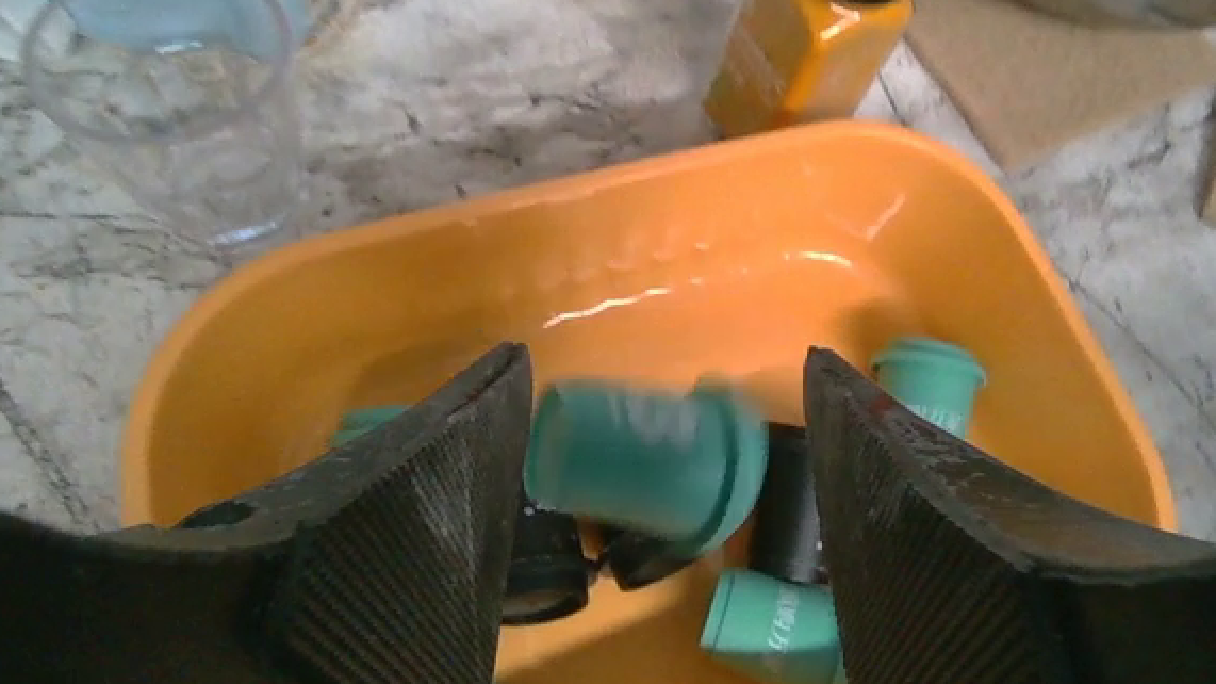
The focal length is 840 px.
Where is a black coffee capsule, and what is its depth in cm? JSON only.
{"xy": [786, 535], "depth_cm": 23.4}
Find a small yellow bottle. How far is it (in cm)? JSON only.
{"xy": [825, 13], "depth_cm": 24.8}
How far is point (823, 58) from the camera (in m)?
0.257
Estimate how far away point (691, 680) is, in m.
0.235
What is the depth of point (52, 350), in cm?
24.5
